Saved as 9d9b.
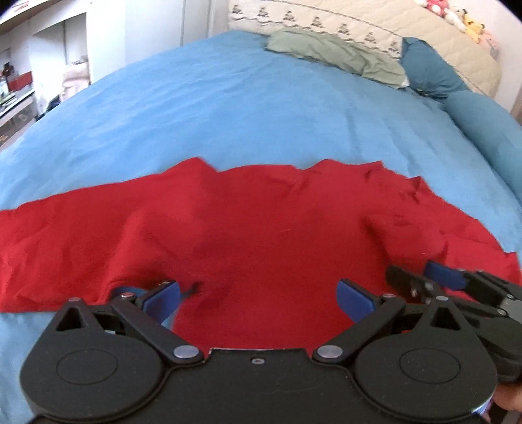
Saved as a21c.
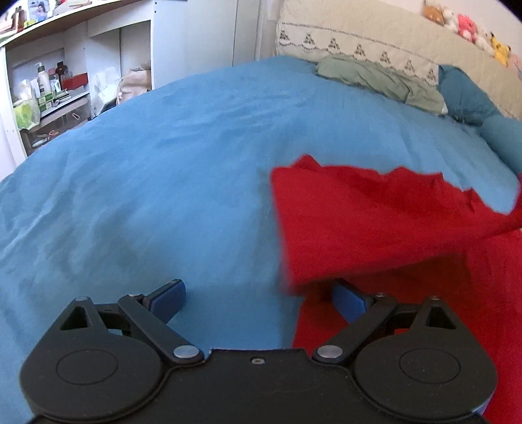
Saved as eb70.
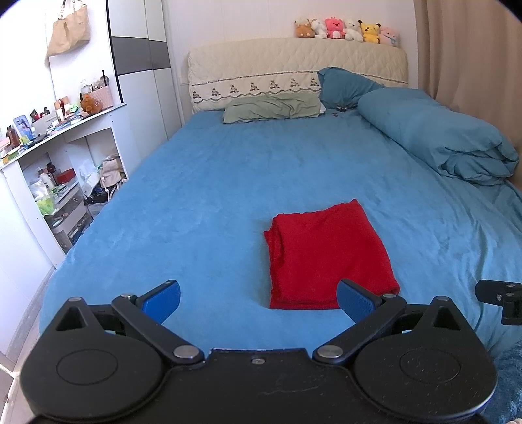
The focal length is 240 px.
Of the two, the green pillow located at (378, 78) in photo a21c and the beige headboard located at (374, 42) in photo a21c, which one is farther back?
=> The beige headboard is more distant.
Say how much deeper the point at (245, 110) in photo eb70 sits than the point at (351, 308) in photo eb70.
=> By about 49.8 inches.
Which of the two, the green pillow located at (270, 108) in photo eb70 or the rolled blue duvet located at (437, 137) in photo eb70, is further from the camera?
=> That would be the green pillow.
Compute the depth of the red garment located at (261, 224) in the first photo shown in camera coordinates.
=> That's 8.0 inches.
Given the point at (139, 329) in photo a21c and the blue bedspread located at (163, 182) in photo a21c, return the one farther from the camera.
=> The more distant is the blue bedspread located at (163, 182) in photo a21c.
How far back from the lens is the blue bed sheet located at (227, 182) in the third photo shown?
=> Estimated at 29.0 inches.
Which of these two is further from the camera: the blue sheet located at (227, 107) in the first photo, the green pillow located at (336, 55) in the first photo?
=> The green pillow is the more distant one.
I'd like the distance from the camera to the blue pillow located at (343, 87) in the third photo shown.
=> 56.5 inches, roughly.
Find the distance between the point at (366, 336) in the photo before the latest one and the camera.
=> 2.6 inches, roughly.
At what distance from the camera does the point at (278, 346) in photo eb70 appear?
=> It's 11.9 inches away.
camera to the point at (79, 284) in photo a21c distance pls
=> Approximately 5.1 inches.
